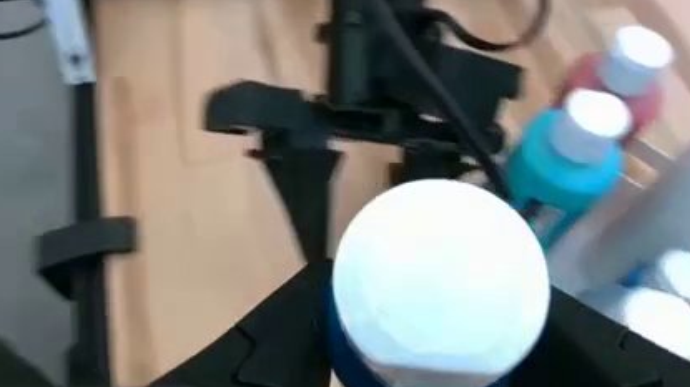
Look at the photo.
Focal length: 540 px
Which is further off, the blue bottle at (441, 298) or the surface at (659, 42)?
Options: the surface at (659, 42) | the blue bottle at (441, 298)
the surface at (659, 42)
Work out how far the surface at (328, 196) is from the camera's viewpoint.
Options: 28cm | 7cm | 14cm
28cm
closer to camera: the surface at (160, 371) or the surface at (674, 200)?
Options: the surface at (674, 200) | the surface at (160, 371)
the surface at (674, 200)
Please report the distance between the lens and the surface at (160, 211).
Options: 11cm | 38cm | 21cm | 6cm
38cm
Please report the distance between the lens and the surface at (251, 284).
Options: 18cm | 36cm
36cm
